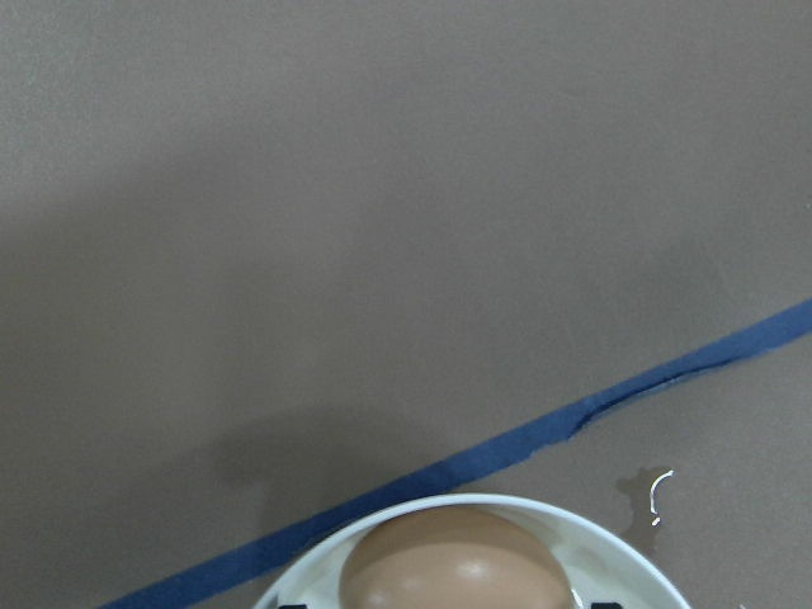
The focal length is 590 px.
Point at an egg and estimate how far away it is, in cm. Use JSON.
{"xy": [452, 557], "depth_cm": 14.5}
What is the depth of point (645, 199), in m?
0.193
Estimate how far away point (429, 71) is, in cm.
19.4
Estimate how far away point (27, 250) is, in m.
0.183
